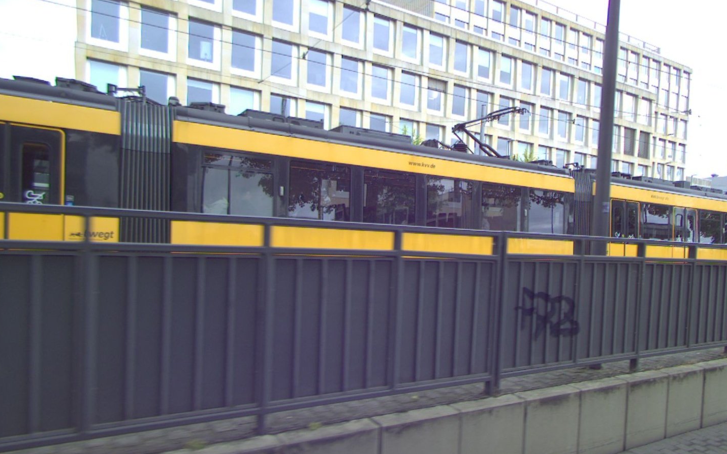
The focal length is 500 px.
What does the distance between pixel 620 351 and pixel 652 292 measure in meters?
0.56

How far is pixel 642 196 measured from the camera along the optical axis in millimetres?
16576

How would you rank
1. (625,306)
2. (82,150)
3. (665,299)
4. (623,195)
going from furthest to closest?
(623,195)
(82,150)
(665,299)
(625,306)

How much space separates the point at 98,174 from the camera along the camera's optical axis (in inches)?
350

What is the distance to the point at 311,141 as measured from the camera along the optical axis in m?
10.9

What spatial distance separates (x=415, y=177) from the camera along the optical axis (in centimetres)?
1219

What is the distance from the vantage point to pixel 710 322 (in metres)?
4.19

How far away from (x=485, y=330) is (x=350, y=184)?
8.59 meters

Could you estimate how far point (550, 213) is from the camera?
17.6 meters

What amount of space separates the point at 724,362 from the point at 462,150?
9.62 metres

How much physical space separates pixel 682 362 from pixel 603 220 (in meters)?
1.30

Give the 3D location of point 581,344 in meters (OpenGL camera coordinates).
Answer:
(1.52, -0.78, -3.37)

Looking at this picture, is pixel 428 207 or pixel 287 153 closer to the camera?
pixel 287 153

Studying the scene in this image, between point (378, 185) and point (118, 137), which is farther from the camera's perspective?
point (378, 185)

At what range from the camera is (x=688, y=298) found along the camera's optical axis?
3.96 meters

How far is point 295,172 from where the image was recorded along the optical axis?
40.5 feet

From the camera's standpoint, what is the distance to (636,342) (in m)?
3.67

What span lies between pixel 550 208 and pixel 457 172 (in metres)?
6.40

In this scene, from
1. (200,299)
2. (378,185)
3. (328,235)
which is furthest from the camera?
(378,185)

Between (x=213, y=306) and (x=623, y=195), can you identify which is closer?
(x=213, y=306)

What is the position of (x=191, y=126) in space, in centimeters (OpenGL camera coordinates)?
(-322, 180, -973)

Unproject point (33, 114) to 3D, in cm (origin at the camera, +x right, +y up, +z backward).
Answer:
(-537, 175, -855)

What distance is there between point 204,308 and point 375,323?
851 millimetres
